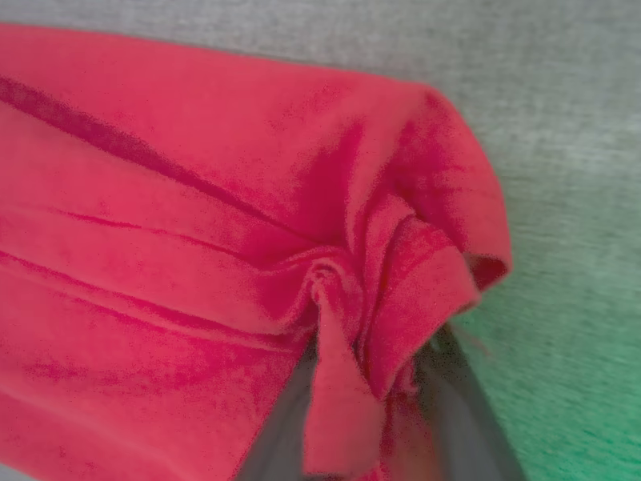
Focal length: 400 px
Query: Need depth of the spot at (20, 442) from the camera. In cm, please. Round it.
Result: 14
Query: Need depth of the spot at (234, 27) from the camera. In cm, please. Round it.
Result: 9
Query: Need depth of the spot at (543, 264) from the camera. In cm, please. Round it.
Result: 7
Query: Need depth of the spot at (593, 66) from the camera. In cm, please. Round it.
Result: 6
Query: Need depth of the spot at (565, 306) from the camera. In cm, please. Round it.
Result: 7
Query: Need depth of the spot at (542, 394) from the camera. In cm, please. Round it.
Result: 8
